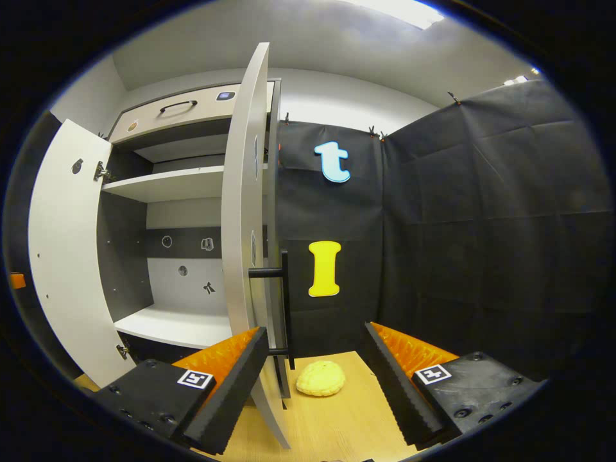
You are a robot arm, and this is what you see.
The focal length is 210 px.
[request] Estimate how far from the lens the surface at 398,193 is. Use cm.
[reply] ~100.6 cm
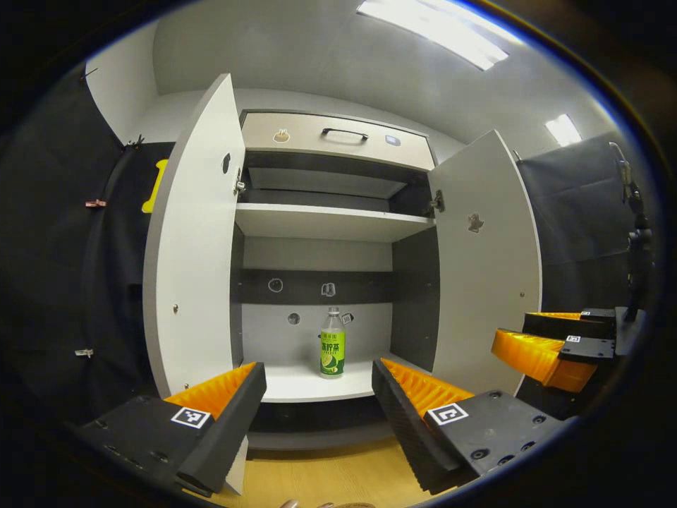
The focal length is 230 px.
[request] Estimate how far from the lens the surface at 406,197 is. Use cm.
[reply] ~67.2 cm
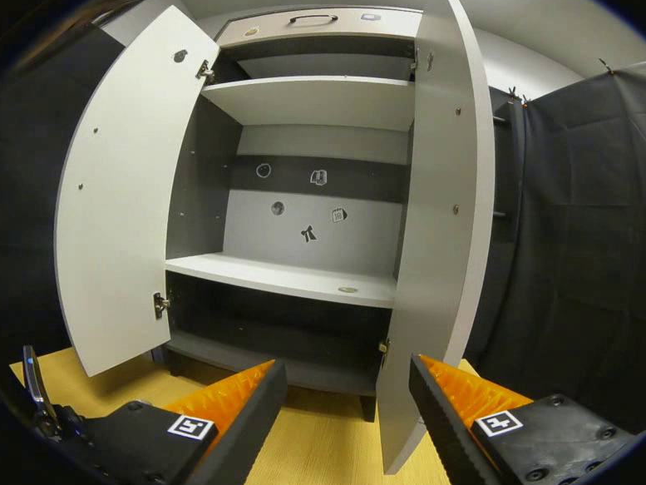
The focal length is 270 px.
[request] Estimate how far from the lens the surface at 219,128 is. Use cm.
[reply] ~59.6 cm
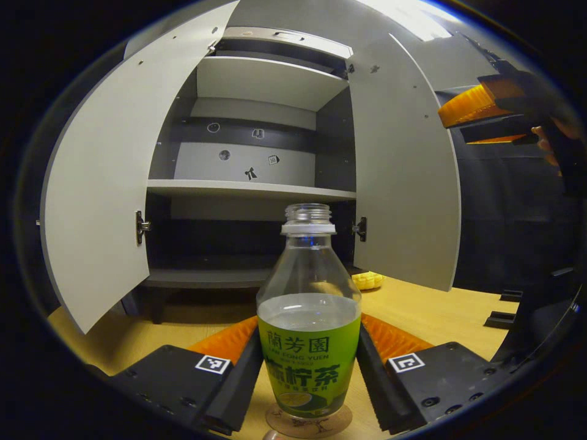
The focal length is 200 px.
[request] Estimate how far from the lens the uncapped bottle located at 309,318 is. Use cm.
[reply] ~8.1 cm
